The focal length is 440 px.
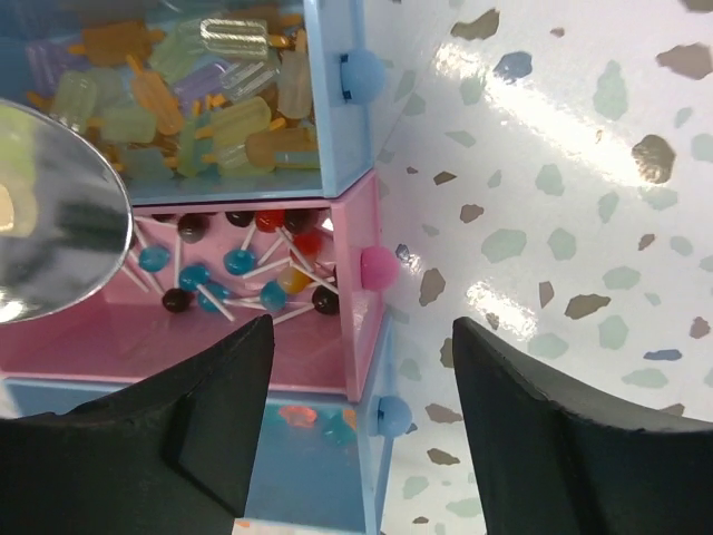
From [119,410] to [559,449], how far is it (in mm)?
71

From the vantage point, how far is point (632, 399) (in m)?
0.222

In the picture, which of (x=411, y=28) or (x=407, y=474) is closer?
(x=411, y=28)

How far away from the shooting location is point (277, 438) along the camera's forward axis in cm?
24.5

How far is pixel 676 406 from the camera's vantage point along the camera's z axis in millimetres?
219

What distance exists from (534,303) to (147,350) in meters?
0.185

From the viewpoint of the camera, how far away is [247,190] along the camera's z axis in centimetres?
15.0

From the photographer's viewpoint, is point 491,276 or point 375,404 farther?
point 491,276

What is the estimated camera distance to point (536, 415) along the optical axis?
77 mm

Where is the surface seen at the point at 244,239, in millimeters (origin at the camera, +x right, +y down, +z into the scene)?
(-61, -18, 222)

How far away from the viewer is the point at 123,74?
0.196 m

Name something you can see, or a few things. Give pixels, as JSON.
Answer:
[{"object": "pink bin", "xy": [367, 312]}]

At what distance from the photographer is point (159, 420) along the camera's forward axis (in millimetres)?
69

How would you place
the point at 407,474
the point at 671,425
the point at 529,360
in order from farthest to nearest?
the point at 407,474 → the point at 529,360 → the point at 671,425

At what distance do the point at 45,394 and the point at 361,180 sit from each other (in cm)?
17.2

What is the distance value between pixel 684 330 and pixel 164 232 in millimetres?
262

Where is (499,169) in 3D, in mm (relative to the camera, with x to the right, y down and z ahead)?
(60, -47, 196)

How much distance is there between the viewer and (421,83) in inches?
7.44
